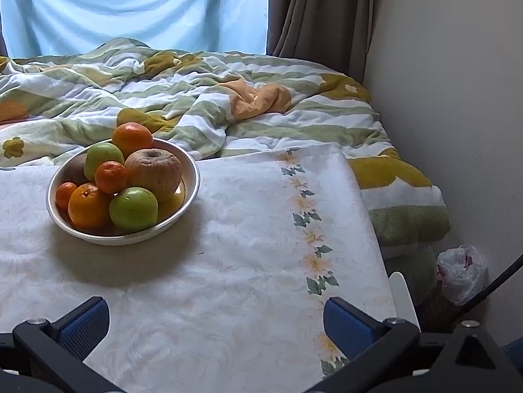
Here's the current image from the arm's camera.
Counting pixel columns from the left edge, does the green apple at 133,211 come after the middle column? no
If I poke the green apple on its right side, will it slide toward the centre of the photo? no
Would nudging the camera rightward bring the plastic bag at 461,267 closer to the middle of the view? yes
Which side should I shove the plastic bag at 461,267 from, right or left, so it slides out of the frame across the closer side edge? left
